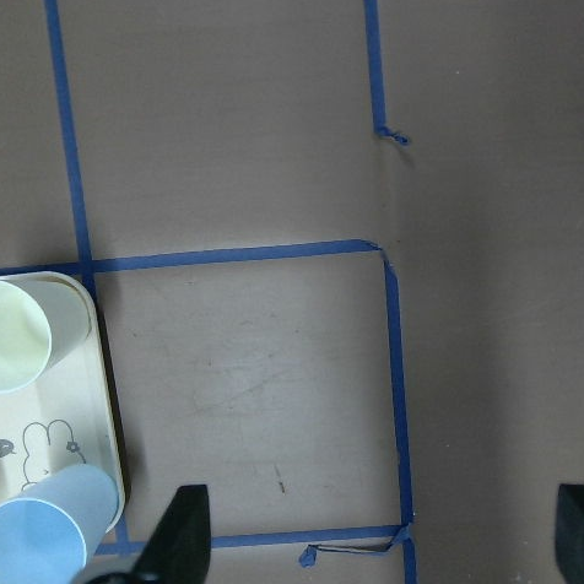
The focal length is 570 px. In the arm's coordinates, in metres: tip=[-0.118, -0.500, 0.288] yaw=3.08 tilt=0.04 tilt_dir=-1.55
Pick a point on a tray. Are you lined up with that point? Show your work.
Tray: pixel (28, 433)
Where the gripper would land: (364, 336)
Error right in the image ≈ -0.280 m
Error up in the image ≈ -0.076 m
Image right, in the arm's axes = (cos(yaw), sin(yaw)) = (cos(3.08), sin(3.08)) = (-0.998, 0.062)
Image up, in the arm's axes = (-sin(yaw), cos(yaw)) = (-0.062, -0.998)
Move = error right × image right + error up × image up = -0.280 × (-0.998, 0.062) + (-0.076) × (-0.062, -0.998) = (0.284, 0.058) m
Target = tip + move = (-0.118, -0.500) + (0.284, 0.058) = (0.166, -0.442) m
Length of the move = √(0.284² + 0.058²) = 0.290 m
Lined up (within 0.02 m)? 0.290 ≥ 0.02, so no
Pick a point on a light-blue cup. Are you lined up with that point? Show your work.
Light-blue cup: pixel (39, 537)
Where the gripper would land: (364, 336)
Error right in the image ≈ -0.257 m
Error up in the image ≈ -0.149 m
Image right, in the arm's axes = (cos(yaw), sin(yaw)) = (cos(3.08), sin(3.08)) = (-0.998, 0.062)
Image up, in the arm's axes = (-sin(yaw), cos(yaw)) = (-0.062, -0.998)
Move = error right × image right + error up × image up = -0.257 × (-0.998, 0.062) + (-0.149) × (-0.062, -0.998) = (0.266, 0.133) m
Target = tip + move = (-0.118, -0.500) + (0.266, 0.133) = (0.148, -0.367) m
Length of the move = √(0.266² + 0.133²) = 0.297 m
Lined up (within 0.02 m)? 0.297 ≥ 0.02, so no
